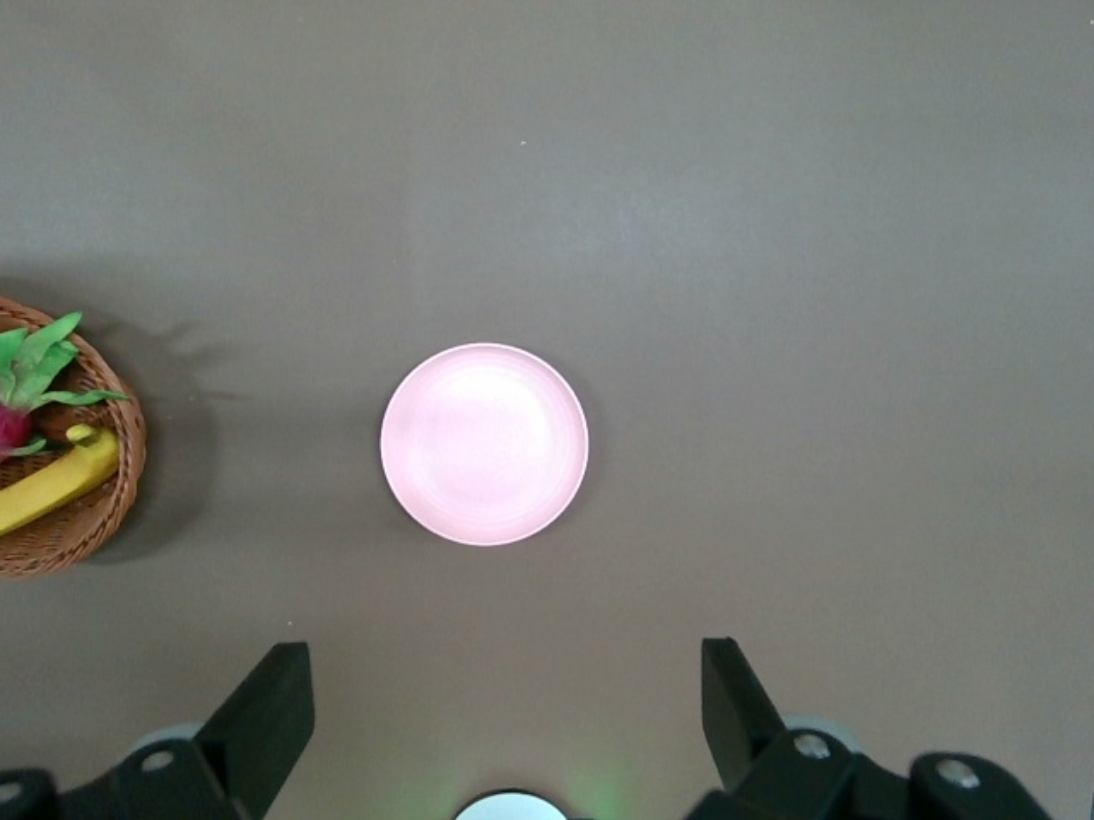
the pale pink plate width: 20 centimeters
the pale pink plate depth from viewpoint: 65 centimeters
